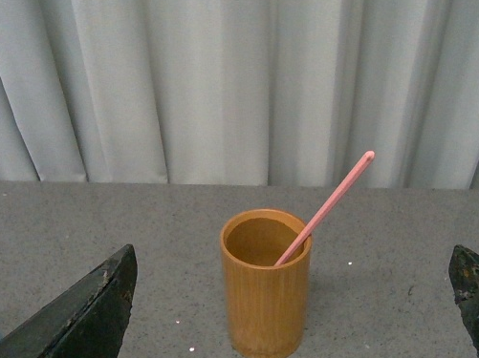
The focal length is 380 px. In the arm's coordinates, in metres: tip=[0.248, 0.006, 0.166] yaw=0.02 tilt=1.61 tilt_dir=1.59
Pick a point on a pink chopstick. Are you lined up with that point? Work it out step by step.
Pink chopstick: pixel (367, 157)
Spot straight below the gripper: below the image
Error right in the image ≈ 0.079 m
Error up in the image ≈ 0.188 m
Image right, in the arm's axes = (cos(yaw), sin(yaw)) = (cos(0.02), sin(0.02)) = (1.000, 0.020)
Image up, in the arm's axes = (-sin(yaw), cos(yaw)) = (-0.020, 1.000)
Move = error right * image right + error up * image up = 0.079 * (1.000, 0.020) + 0.188 * (-0.020, 1.000) = (0.075, 0.190) m
Target = tip + move = (0.248, 0.006) + (0.075, 0.190) = (0.323, 0.196) m
Distance to move = sqrt(0.075^2 + 0.190^2) = 0.204 m
Lined up (within 0.02 m)? 0.204 >= 0.02, so no
